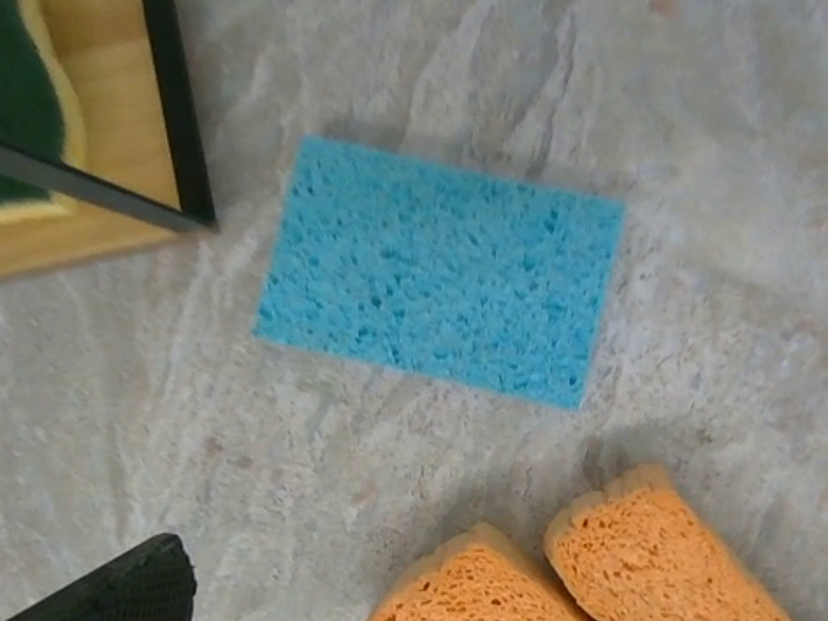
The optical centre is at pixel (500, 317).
**Determine the 3D coordinates of the blue sponge in the camera frame, defined as x forward, y left, z up, and express them in centimetres.**
[24.5, 2.6, 1.8]

